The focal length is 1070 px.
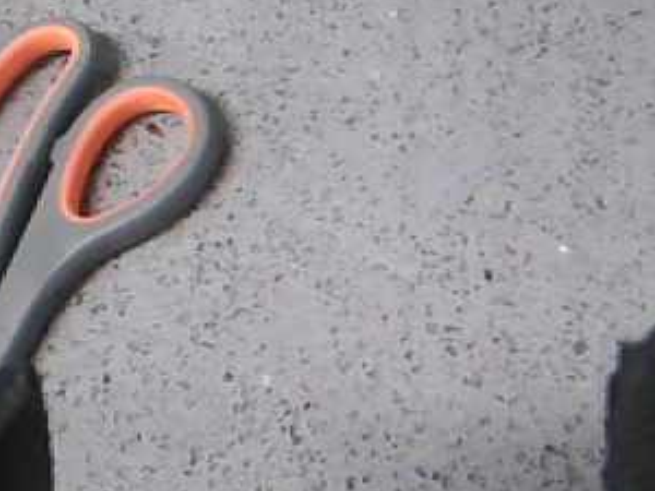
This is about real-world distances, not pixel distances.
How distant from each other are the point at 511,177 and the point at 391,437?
0.234 ft

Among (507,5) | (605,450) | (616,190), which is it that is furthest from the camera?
(507,5)

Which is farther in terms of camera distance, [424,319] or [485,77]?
[485,77]

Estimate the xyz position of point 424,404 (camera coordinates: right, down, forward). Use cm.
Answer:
(2.2, 3.6, 24.8)

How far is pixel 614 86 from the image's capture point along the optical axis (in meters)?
0.274

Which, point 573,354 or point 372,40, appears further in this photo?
point 372,40

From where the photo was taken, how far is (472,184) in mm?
269

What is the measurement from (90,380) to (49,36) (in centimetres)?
9.8

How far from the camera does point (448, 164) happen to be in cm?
27.2

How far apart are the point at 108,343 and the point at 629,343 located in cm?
12.4

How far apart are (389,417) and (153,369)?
0.192 ft

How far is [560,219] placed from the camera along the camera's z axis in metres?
0.261

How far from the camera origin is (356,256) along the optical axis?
10.46 inches

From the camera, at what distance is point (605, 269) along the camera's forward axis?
25.4 cm

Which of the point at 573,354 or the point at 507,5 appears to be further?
the point at 507,5

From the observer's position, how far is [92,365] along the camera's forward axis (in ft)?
0.871

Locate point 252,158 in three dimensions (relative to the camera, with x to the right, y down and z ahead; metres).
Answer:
(-0.020, -0.023, 0.283)

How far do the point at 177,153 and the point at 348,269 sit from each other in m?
0.058

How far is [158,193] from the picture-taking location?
0.271 meters

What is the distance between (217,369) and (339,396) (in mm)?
31

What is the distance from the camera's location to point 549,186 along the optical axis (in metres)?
0.265

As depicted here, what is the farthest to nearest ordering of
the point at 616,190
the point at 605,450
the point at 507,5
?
the point at 507,5, the point at 616,190, the point at 605,450

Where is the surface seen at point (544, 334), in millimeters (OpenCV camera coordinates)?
(50, 20, 250)
